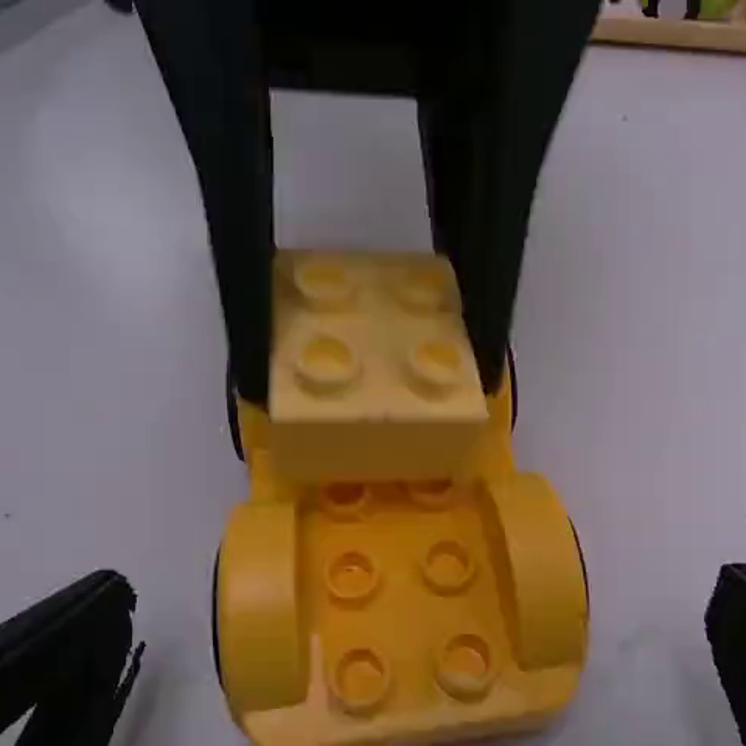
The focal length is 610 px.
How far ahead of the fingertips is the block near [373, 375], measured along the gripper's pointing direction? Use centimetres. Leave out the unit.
1.4

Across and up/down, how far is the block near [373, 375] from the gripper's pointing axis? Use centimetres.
0.8 to the left and 3.3 up

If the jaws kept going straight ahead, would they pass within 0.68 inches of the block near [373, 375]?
no

